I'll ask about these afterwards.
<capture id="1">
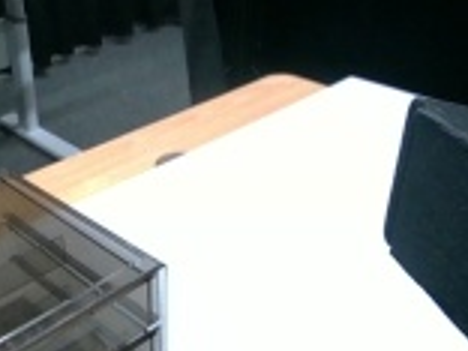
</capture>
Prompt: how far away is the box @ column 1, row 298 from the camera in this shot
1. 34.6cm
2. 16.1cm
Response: 1. 34.6cm

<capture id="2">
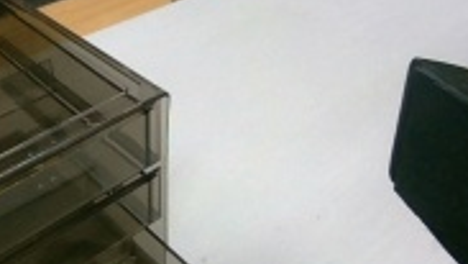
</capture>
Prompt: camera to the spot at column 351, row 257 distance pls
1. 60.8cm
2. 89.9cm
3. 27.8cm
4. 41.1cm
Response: 3. 27.8cm

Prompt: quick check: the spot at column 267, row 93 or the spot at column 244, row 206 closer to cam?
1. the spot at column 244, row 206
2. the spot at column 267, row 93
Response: 1. the spot at column 244, row 206

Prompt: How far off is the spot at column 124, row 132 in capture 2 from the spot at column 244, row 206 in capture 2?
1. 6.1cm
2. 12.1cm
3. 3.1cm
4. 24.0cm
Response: 2. 12.1cm

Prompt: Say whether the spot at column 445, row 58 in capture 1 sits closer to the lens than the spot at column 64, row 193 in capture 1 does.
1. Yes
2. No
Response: 2. No

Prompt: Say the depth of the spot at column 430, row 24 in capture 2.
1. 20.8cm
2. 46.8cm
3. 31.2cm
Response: 2. 46.8cm

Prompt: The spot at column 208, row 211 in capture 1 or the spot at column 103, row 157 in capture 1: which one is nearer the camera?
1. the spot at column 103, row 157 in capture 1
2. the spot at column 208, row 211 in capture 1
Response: 2. the spot at column 208, row 211 in capture 1

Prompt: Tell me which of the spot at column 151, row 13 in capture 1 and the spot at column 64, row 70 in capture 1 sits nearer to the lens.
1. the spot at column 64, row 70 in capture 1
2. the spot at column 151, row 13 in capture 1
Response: 1. the spot at column 64, row 70 in capture 1

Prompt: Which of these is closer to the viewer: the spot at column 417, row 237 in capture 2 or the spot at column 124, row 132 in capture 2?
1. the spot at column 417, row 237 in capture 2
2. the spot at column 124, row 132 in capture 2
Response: 2. the spot at column 124, row 132 in capture 2

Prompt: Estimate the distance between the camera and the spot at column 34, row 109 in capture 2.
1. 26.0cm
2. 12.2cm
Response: 1. 26.0cm

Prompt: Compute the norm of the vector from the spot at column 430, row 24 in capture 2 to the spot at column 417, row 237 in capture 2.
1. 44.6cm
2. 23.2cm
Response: 2. 23.2cm

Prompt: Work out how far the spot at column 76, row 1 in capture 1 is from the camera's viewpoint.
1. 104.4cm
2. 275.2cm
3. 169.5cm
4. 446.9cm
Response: 2. 275.2cm

